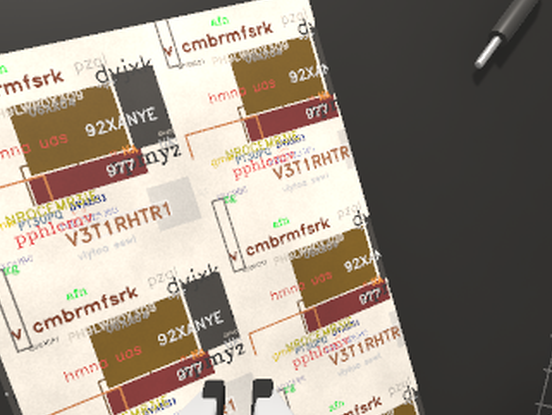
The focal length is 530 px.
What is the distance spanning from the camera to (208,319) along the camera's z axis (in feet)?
0.659

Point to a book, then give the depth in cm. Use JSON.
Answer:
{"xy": [171, 250], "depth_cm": 19.6}

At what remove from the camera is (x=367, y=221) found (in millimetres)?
222

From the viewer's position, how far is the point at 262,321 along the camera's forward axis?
207 mm

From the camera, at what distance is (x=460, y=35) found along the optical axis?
25.8 cm

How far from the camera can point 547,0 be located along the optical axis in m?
0.274

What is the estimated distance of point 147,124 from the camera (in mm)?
194

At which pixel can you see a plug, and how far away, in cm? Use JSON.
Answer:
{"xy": [513, 16], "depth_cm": 25.6}

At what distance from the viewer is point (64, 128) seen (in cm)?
18.5

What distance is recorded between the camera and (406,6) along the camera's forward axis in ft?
0.816
